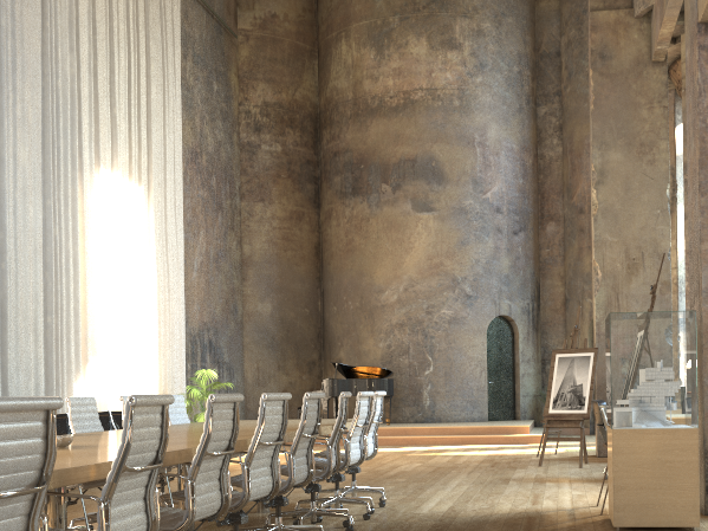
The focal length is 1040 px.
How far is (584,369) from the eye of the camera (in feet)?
43.6

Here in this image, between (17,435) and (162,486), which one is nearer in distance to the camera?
(17,435)

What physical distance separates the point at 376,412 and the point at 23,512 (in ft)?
20.1

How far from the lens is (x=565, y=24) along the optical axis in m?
23.8

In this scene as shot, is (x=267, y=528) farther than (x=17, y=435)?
Yes

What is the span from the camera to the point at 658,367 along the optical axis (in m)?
27.9

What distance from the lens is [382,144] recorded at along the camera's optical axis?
22.7 m

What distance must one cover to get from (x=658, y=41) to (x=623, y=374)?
41.3 meters

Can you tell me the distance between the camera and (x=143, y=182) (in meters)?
17.6

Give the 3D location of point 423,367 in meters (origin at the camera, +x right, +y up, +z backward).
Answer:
(1.47, -2.15, -21.85)

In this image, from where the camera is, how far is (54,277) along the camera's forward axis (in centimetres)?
1427

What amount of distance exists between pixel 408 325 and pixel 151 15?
26.1 ft

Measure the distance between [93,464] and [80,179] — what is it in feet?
38.8

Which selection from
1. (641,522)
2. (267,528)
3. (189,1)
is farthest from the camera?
(189,1)

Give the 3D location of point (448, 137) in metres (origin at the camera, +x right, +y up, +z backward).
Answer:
(2.01, 2.67, -22.41)

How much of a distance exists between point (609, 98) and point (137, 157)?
756cm

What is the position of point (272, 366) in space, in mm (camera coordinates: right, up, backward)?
(-1809, -2236, -23088)

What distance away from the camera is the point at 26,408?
10.0 feet

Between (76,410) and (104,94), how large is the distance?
31.5ft

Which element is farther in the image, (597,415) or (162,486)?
(597,415)

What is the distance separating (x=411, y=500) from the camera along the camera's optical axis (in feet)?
30.9

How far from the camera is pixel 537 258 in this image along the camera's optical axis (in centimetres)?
2340

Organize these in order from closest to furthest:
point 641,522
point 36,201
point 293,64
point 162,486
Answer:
1. point 641,522
2. point 162,486
3. point 36,201
4. point 293,64
